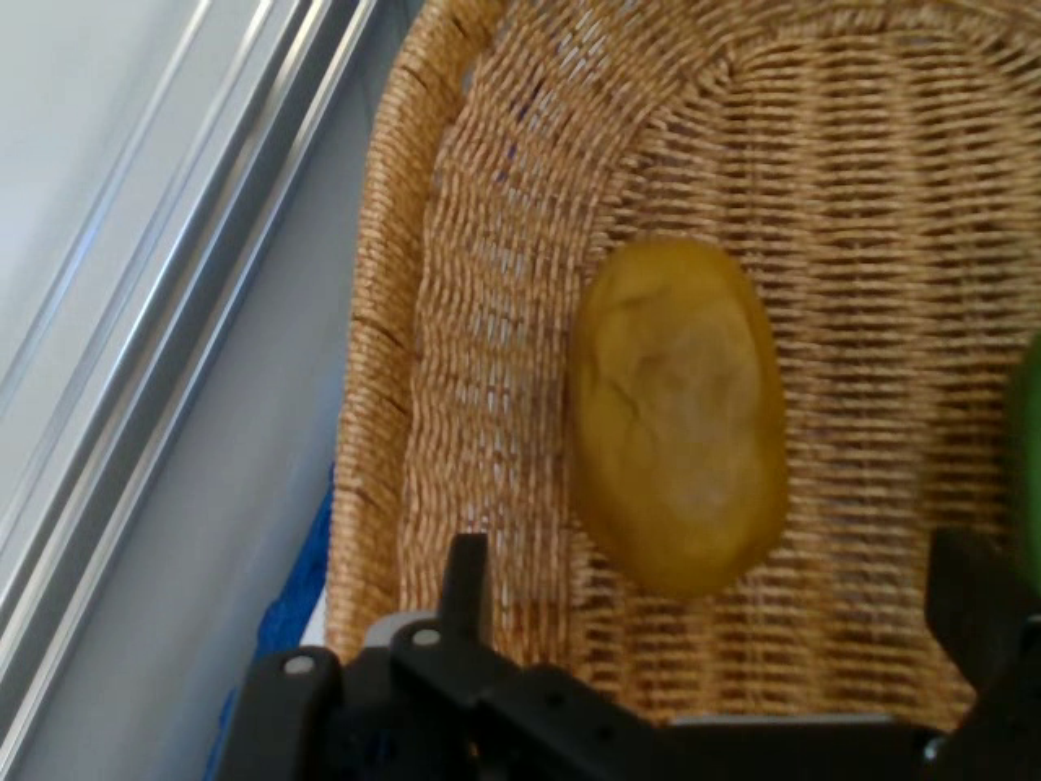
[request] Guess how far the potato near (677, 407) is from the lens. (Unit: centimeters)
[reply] It's about 23.6 cm away.
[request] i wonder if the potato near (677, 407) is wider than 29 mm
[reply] Yes.
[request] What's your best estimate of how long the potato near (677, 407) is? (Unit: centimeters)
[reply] About 9.1 cm, I think.
